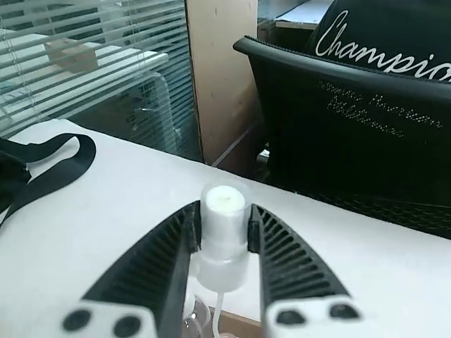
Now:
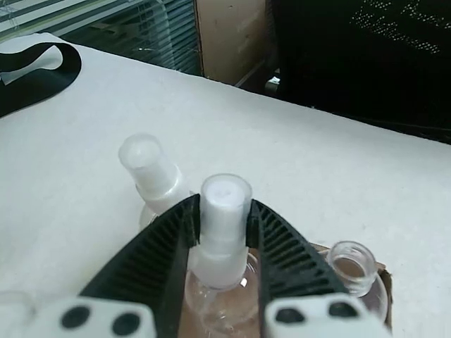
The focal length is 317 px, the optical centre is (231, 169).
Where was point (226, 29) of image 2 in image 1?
[221, 98]
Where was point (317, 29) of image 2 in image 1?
[300, 116]
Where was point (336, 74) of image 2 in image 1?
[320, 150]
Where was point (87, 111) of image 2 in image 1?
[103, 196]
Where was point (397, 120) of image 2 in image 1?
[379, 187]
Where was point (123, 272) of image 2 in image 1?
on the gripper
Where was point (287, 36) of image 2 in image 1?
[275, 119]
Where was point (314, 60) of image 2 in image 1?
[300, 138]
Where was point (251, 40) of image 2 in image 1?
[244, 104]
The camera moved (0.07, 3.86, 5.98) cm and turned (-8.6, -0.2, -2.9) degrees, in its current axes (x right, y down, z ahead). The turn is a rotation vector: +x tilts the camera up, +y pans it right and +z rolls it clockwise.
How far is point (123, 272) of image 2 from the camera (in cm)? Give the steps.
In image 1: it moves with the camera, so can't triangulate
Estimated depth ≈ 9.3 cm
